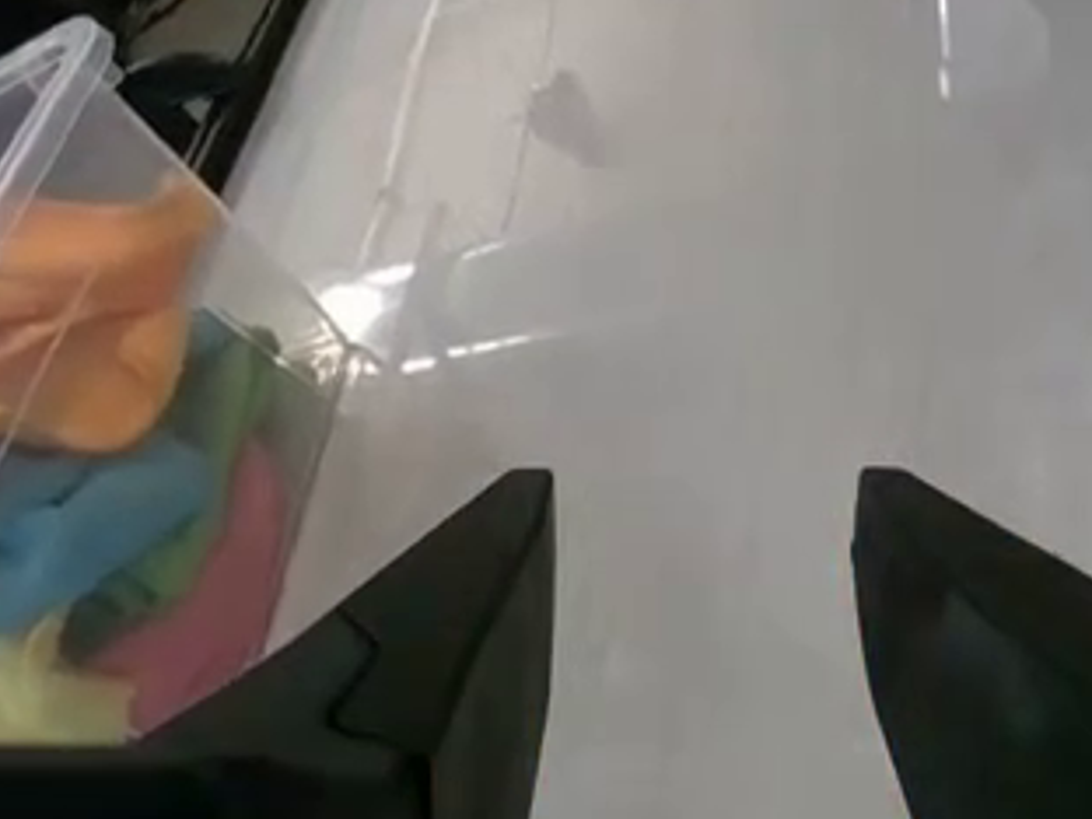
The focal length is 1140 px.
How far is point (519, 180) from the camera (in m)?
0.456
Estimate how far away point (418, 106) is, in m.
0.537
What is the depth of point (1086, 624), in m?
0.073
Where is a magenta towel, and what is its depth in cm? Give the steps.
Location: (197, 645)
Endpoints: (129, 717), (285, 505)
Span in pixels = √((285 - 129)² + (717 - 505)²) = 263 px
Real span ≈ 8.7 cm
Depth = focal length × real span / span in pixels = 1140 × 8.7 / 263 = 37.7 cm
